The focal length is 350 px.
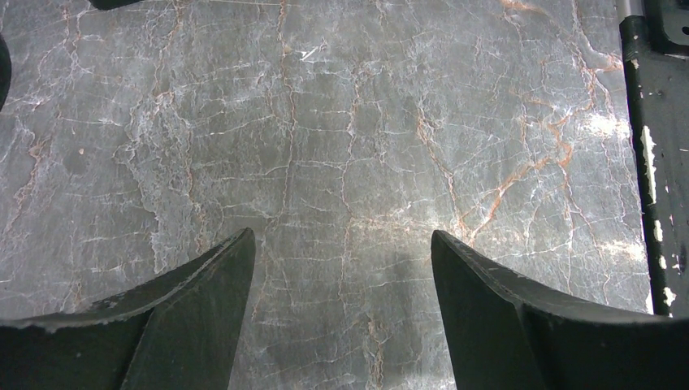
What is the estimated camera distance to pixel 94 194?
0.575 ft

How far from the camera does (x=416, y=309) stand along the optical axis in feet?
0.555

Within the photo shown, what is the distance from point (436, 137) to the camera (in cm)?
19.3

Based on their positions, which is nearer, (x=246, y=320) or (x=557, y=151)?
(x=246, y=320)

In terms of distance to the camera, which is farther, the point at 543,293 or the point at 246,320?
the point at 246,320

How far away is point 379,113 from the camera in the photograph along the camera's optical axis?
0.195m

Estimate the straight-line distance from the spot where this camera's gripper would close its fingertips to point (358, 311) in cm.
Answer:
4.1

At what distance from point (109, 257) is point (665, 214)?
288mm

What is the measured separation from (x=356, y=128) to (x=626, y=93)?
0.164m

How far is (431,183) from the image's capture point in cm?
18.6

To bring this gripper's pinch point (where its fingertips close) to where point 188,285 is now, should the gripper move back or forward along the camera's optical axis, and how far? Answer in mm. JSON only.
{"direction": "back", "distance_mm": 61}

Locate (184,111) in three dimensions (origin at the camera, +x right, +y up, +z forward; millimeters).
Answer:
(-90, 46, 190)

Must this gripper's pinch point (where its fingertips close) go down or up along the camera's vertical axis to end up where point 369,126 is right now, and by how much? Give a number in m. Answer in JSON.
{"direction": "up", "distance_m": 0.057}

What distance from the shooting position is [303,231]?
0.578 feet

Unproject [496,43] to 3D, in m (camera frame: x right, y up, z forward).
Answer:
(0.088, 0.093, 0.212)

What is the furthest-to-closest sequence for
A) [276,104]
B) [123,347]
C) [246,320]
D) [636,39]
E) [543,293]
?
[636,39] → [276,104] → [246,320] → [543,293] → [123,347]

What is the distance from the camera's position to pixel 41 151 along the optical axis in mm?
180

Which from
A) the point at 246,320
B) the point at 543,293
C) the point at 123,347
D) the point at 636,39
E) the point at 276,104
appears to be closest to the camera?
the point at 123,347

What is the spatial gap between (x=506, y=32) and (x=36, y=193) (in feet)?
0.901

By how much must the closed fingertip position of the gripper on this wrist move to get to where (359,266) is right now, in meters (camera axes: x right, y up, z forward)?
(0.007, -0.016, 0.024)

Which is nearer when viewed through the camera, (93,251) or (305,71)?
(93,251)

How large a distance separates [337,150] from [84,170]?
0.426 feet

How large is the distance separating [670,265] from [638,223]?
0.083 ft

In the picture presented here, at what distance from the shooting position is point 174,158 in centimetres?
18.2

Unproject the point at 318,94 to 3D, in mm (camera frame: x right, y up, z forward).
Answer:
(-17, 57, 196)

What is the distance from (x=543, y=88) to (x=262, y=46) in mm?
166

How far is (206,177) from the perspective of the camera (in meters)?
0.181
